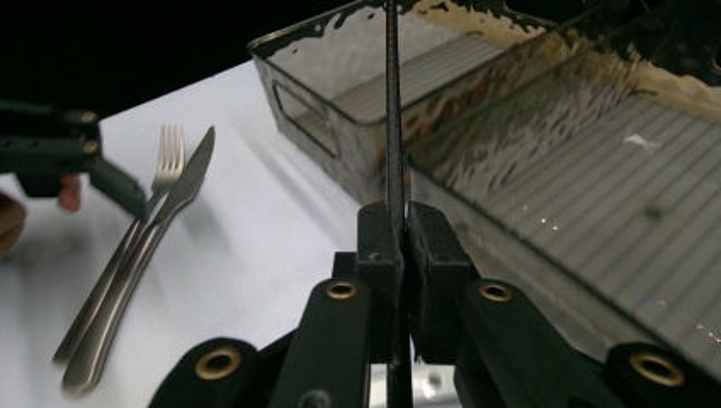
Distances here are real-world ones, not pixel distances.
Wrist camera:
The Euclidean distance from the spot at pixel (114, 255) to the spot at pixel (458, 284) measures 25.5 centimetres.
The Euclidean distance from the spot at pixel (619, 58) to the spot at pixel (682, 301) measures 16.5 centimetres.
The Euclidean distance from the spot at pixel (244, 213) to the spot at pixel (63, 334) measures 12.5 centimetres.
